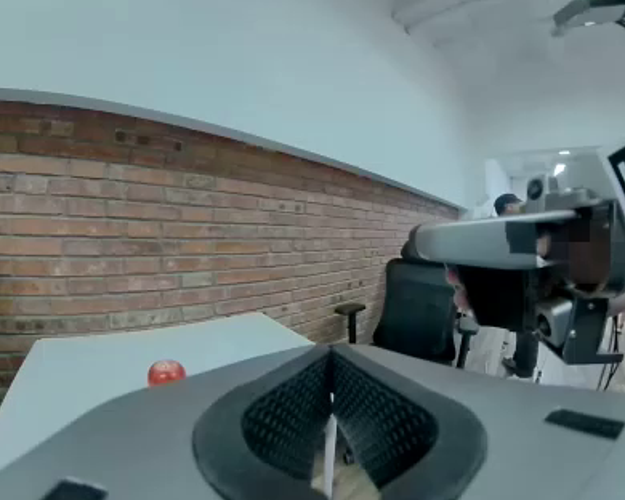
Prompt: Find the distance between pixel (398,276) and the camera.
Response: About 1.45 metres.

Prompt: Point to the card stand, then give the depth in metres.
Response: I can't tell, because I don't see any card stand.

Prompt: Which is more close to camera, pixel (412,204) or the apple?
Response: The apple, by the look of it.

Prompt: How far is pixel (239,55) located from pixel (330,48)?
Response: It comes to 0.52 metres.

